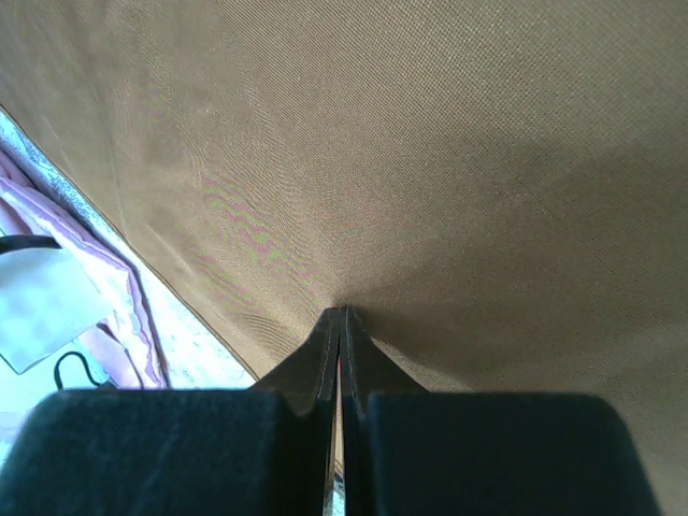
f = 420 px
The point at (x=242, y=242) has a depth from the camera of 0.172 meters.
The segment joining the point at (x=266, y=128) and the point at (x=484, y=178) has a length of 0.067 meters.
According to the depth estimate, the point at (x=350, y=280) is 0.139 meters from the camera.
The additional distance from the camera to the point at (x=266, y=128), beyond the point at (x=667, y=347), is 0.039 meters.
